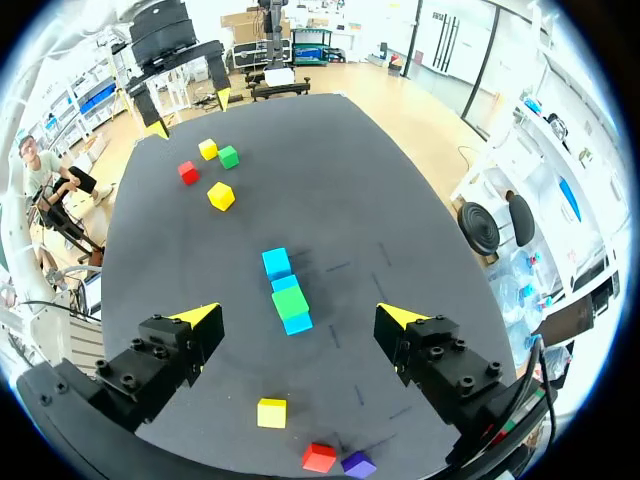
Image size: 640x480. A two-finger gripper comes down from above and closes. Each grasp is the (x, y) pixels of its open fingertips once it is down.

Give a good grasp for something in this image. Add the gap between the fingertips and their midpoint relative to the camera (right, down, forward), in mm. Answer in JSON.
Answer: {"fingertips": [[217, 166], [240, 154]], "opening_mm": 53, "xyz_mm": [-152, -142, 382]}

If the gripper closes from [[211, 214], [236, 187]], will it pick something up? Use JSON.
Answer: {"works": true}

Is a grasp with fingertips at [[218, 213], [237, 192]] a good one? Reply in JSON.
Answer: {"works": true}

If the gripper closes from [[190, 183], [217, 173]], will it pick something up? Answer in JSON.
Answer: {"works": false, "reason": "finger_hits_object"}

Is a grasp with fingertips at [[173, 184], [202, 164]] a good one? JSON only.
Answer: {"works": true}

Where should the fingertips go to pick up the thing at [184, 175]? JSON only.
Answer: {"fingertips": [[179, 182], [200, 169]]}

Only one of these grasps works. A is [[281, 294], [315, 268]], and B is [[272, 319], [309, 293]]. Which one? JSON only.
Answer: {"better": "B", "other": "finger_hits_object"}

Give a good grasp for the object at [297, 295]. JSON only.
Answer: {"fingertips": [[270, 316], [312, 299]]}

